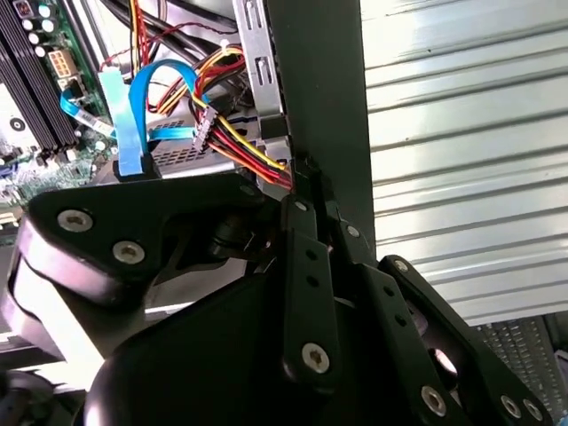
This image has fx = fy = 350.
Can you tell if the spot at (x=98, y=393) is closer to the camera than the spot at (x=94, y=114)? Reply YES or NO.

YES.

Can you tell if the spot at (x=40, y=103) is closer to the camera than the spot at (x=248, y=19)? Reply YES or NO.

NO.

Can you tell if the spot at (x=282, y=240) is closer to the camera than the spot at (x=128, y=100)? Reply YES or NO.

YES.

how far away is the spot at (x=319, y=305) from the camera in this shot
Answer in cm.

7.9 centimeters.

